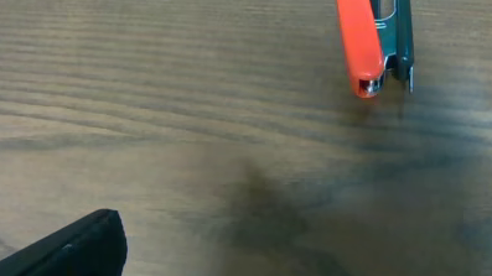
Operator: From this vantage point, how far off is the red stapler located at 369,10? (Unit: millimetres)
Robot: About 191 millimeters.
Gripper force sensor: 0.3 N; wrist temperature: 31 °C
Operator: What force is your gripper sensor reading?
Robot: 0.3 N
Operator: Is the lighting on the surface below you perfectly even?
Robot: No, there are darker shadowy patches and some paler areas on the surface.
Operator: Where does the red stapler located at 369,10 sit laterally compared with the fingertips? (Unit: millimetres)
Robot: Something like 30 millimeters to the right.
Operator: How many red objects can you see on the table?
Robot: I can see one red object.
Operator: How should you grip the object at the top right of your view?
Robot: Gently, across its narrow sides.
